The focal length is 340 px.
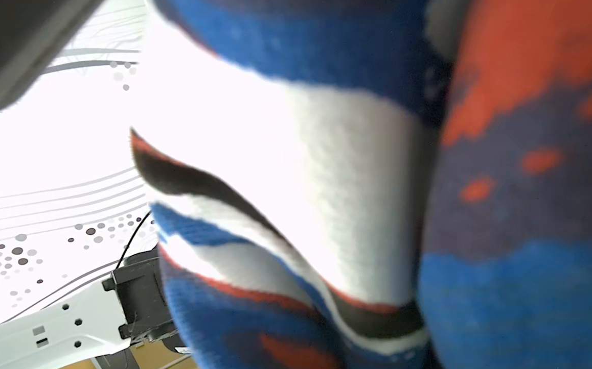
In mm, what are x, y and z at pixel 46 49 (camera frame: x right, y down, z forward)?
(-40, -20, 56)

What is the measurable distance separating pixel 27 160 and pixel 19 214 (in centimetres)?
9.5

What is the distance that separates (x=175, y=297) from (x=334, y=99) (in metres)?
0.049

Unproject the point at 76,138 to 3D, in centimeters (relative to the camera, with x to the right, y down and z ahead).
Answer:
(-37.0, -7.0, 58.4)

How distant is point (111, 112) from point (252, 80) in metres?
0.634

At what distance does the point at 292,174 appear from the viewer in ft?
0.180

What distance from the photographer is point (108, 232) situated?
2.202 feet

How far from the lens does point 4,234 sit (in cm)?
57.9

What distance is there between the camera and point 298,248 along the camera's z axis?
2.43 inches

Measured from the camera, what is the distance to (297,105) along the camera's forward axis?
0.050 meters

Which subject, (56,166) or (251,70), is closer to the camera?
(251,70)

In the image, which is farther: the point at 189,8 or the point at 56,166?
the point at 56,166

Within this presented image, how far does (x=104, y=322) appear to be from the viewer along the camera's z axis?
1.021 feet

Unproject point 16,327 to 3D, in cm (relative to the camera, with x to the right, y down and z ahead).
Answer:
(-24.1, 11.6, 27.9)

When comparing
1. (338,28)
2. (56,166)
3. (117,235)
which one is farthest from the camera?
(117,235)

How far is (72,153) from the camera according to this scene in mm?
590

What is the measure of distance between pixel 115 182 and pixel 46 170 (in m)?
0.108

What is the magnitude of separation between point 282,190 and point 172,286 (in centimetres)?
3.3

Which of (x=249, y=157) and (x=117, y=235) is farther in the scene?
(x=117, y=235)

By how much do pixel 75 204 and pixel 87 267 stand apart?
0.136 meters

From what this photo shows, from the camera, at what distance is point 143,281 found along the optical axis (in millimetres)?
338

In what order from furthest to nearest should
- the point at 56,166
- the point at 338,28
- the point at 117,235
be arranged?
1. the point at 117,235
2. the point at 56,166
3. the point at 338,28

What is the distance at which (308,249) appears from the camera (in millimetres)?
61
